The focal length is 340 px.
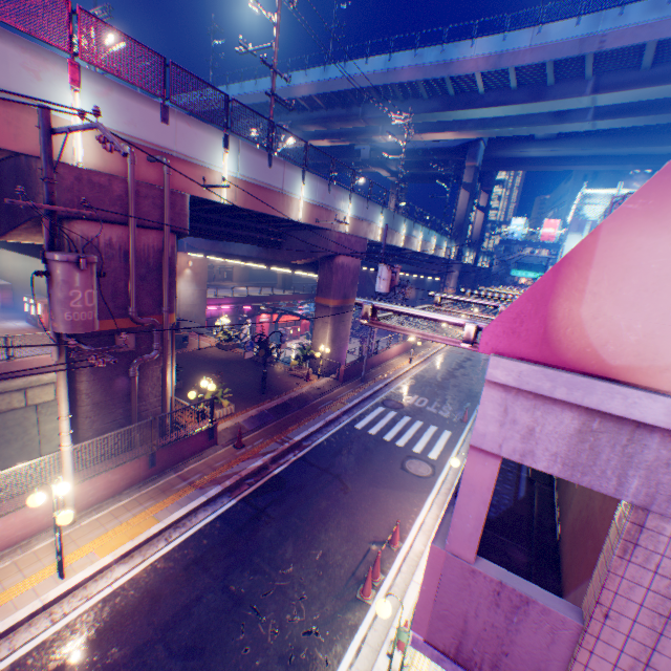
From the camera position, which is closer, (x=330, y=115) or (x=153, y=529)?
(x=153, y=529)

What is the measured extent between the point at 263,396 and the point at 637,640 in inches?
650

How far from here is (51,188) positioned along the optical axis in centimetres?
705

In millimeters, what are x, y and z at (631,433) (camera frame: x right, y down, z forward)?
(1919, 635, 2174)

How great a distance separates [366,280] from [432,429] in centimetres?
5059

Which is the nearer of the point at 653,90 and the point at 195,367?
the point at 195,367

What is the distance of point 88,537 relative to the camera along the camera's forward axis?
870cm

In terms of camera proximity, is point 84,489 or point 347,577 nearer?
point 347,577

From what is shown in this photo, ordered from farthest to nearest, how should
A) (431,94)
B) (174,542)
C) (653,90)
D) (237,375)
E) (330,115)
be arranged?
(330,115) > (431,94) > (653,90) > (237,375) > (174,542)

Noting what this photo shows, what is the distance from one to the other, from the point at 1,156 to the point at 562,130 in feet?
144

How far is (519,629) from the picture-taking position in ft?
9.10

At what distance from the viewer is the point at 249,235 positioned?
19.2 metres

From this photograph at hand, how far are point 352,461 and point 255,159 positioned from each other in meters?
13.4

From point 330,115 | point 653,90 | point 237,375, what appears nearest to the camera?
point 237,375

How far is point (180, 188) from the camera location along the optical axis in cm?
1197

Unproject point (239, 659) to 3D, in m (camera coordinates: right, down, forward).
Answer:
(-1.92, 6.51, 6.73)

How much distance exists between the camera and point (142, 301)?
431 inches

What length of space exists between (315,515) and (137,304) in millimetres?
8850

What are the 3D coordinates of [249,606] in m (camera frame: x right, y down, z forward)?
(-2.00, 6.25, 7.74)

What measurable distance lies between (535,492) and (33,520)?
1150 centimetres

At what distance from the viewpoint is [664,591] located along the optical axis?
7.25 ft

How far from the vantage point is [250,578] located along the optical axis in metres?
8.40

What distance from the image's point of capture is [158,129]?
1087cm
